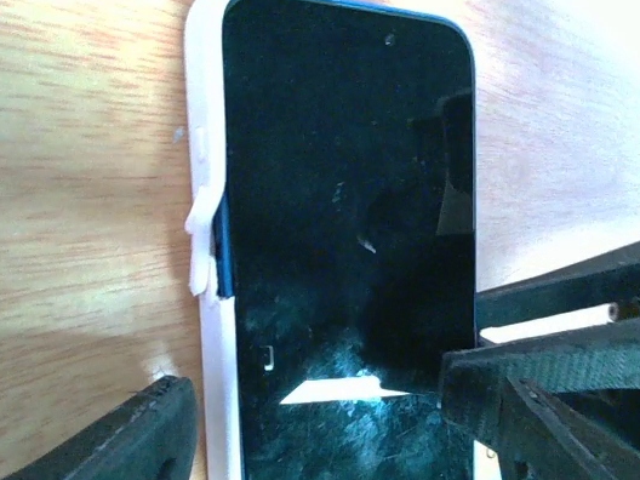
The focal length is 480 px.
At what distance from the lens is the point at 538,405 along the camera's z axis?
0.08 m

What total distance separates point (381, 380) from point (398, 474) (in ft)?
0.10

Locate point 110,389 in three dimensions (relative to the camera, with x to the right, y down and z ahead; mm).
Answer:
(-41, 30, 96)

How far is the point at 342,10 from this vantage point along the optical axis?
0.355 ft

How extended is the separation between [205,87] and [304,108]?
0.075ft

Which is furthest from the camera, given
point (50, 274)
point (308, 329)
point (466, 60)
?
point (466, 60)

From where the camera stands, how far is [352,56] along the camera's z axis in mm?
111

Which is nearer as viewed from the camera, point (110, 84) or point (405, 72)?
point (110, 84)

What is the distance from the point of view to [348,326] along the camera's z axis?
0.386 feet

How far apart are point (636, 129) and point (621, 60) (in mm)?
64

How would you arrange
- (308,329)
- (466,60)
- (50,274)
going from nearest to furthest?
(50,274) < (308,329) < (466,60)

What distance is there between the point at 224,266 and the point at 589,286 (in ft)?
0.35

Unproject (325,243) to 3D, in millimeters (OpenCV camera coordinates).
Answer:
(1, 1, 111)

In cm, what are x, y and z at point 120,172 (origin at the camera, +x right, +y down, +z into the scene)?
(-3.8, -1.3, 9.3)

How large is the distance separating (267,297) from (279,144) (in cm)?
3.3

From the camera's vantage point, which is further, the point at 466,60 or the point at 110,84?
the point at 466,60

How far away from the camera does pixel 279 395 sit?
0.11 meters

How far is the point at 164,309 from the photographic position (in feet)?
0.33

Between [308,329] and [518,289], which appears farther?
[518,289]

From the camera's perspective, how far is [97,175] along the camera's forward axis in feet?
0.30

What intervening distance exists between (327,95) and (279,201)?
1.07 inches

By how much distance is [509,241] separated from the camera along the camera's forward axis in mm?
208

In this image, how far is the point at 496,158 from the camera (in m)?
0.20
